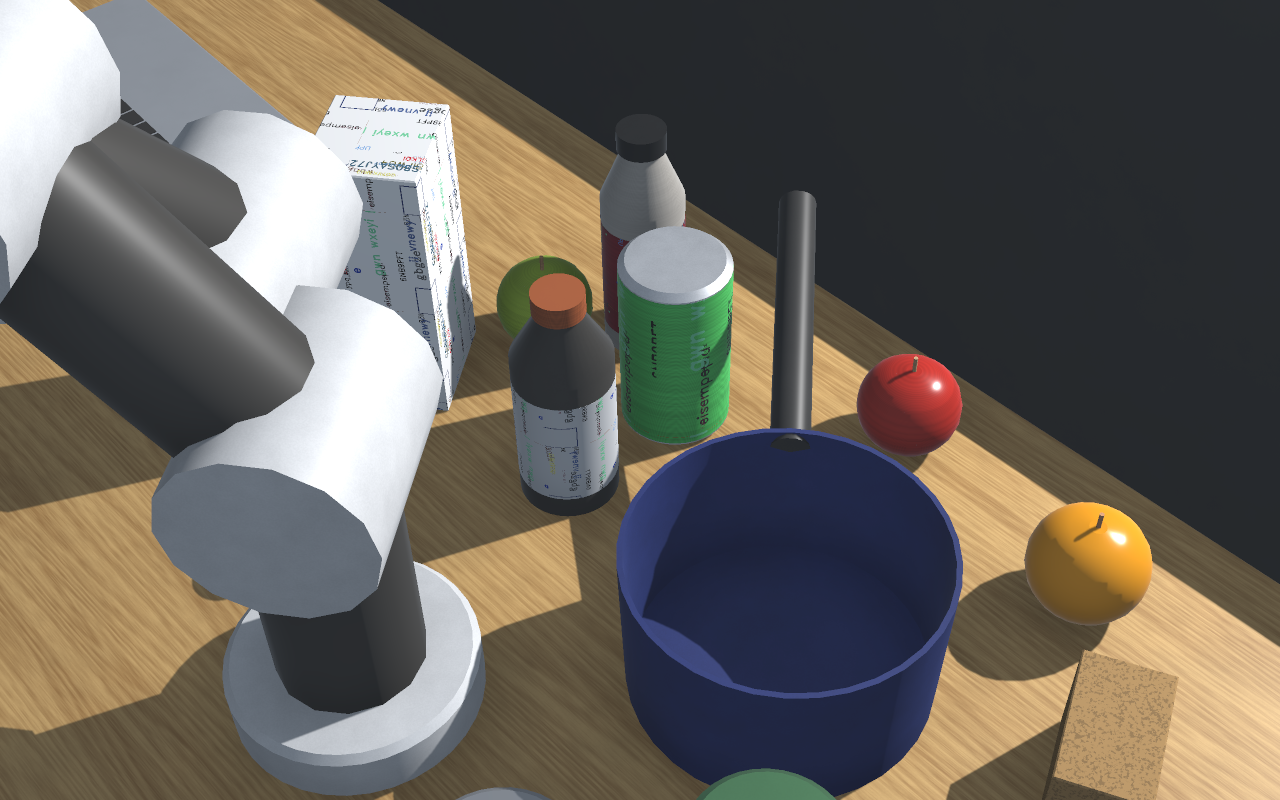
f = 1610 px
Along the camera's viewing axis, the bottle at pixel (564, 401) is 87.0 cm out.
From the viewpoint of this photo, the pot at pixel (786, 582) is 89.6 cm away.
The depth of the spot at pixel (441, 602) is 85.1 cm.
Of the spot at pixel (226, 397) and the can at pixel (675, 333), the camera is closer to the spot at pixel (226, 397).
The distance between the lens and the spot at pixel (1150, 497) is 124.4 cm.
